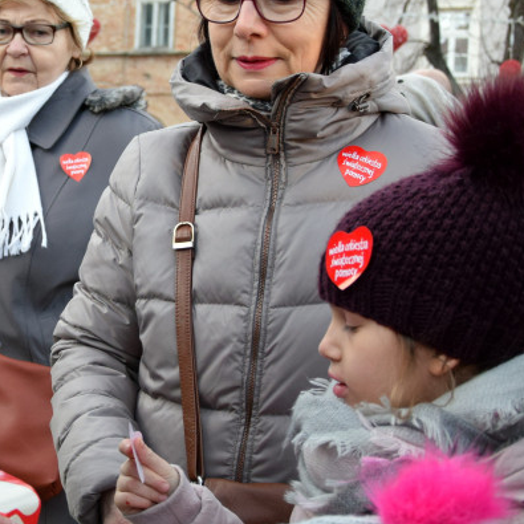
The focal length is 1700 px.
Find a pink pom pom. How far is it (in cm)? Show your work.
Position in the image: (437, 498)
Edge pixels: (376, 508), (499, 488)
Apparent size = sqrt((499 - 376)**2 + (508 - 488)**2) = 125 px
Actual size ~ 10.1 cm
Distance from the camera = focal length * actual size / apparent size = 1700 * 10.1 / 125 = 137.4 cm
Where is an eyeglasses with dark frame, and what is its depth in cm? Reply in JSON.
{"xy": [262, 0], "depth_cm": 205.8}
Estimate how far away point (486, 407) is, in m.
1.610
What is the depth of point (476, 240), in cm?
165.1
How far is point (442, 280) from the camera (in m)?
1.654
